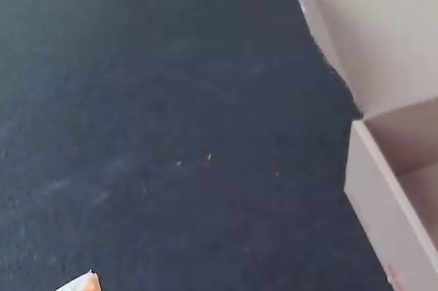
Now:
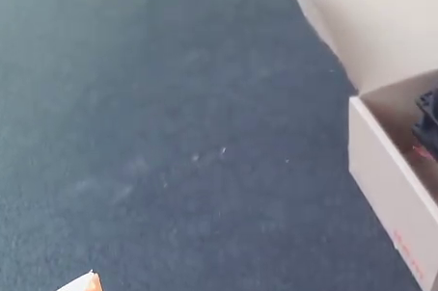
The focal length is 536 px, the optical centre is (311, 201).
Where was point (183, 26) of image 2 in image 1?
[174, 9]
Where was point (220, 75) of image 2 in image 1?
[210, 68]
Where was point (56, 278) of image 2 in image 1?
[27, 288]
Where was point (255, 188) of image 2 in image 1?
[240, 202]
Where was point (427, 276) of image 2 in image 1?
out of view
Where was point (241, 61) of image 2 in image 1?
[233, 53]
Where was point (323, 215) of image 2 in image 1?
[313, 238]
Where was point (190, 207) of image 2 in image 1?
[170, 219]
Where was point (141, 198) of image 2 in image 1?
[118, 205]
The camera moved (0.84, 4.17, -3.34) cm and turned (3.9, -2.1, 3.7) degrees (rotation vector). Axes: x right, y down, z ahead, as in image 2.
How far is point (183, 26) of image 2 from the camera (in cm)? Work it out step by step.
Match in image 1: (174, 9)
Lens distortion: too large to triangulate
Depth ~ 55.7 cm
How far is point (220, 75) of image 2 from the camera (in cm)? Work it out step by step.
Match in image 1: (210, 68)
Lens distortion: too large to triangulate
Depth ~ 50.7 cm
